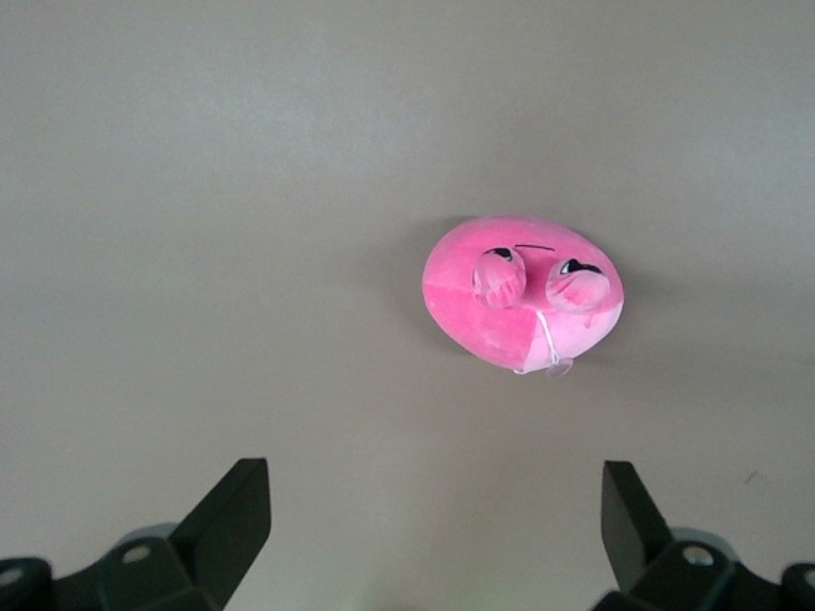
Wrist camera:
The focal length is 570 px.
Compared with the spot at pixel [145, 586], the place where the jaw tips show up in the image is higher.
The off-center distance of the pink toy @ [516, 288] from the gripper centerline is 4.6 cm right.
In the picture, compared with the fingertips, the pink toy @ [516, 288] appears higher.
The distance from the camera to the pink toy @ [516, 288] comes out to 45.0 cm.
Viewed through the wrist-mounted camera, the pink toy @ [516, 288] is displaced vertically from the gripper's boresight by 3.1 cm up.
